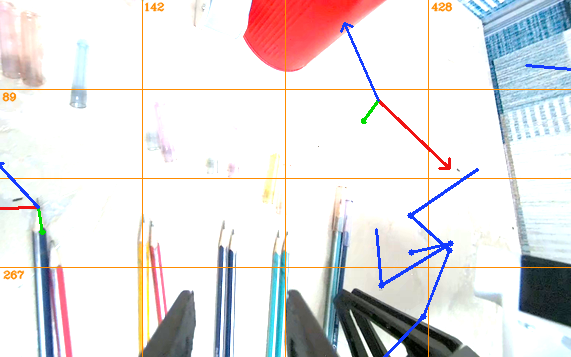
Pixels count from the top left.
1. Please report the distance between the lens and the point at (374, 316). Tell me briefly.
Close to 23.7 centimeters.
